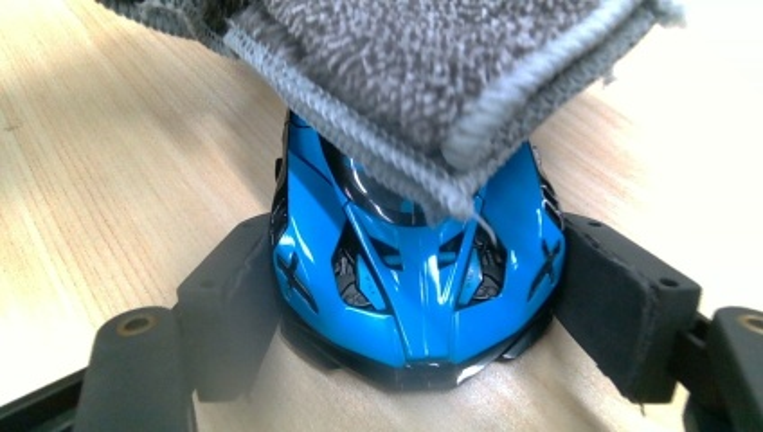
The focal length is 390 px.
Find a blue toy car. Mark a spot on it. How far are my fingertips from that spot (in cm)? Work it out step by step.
Where the fingertips would meet: pixel (411, 238), depth ≈ 11.2 cm
Blue toy car: pixel (414, 297), depth ≈ 8.3 cm
Ahead = object depth - fingertip depth = 8.3 - 11.2 = -2.9 cm
Right of the fingertips ≈ -0.2 cm
Down from the fingertips ≈ 1.1 cm
Straight-line distance = √(ahead² + right² + down²) = √((-2.9)² + (-0.2)² + 1.1²) = 3.1 cm
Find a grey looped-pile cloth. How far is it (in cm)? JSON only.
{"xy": [425, 81], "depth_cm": 6.3}
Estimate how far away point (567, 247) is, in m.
0.079
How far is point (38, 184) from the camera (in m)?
0.126
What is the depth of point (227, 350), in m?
0.062
